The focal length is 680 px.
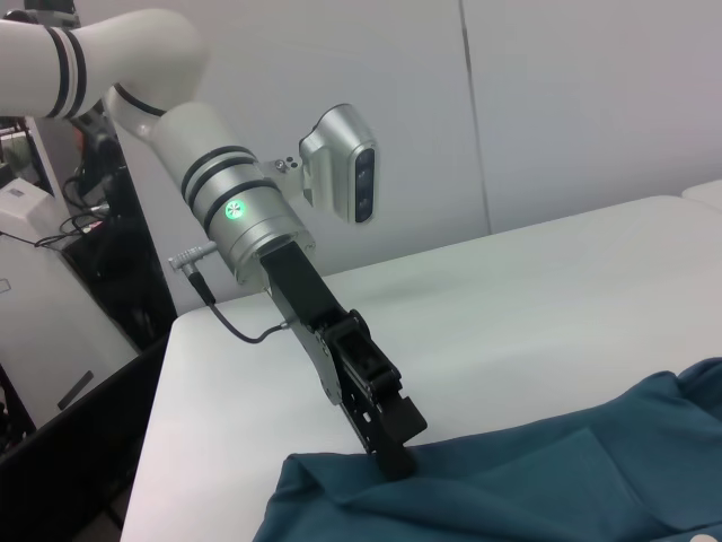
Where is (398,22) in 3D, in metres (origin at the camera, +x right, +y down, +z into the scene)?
(0.037, -0.295, 0.806)

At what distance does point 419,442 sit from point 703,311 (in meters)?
0.27

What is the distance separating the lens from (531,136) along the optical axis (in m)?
0.88

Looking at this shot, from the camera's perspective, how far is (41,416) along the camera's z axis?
6.590 ft

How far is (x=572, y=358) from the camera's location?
0.55m

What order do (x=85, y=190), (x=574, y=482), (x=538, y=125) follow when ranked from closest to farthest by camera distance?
(x=574, y=482), (x=538, y=125), (x=85, y=190)

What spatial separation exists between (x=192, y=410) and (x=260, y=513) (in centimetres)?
17.6

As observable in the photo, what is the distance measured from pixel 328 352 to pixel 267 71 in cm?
49.7

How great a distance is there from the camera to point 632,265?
26.93 inches

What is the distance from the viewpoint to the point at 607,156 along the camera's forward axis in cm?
90.1

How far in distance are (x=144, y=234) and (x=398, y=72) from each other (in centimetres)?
102.1

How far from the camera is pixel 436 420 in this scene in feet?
1.66

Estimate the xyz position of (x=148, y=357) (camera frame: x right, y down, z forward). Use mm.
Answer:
(-253, 97, 796)

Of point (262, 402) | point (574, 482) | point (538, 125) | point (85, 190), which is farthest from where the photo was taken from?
point (85, 190)

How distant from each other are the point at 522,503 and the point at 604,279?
34.0cm

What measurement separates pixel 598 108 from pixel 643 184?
12.5 cm

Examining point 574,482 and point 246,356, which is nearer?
point 574,482

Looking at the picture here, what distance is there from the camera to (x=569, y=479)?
0.39 meters

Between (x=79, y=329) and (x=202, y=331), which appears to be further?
(x=79, y=329)

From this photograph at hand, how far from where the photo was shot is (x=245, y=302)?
83.6 cm

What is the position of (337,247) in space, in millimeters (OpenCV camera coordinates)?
(-38, -34, 897)

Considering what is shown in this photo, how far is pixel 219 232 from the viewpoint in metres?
0.45

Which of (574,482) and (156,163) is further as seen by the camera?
(156,163)
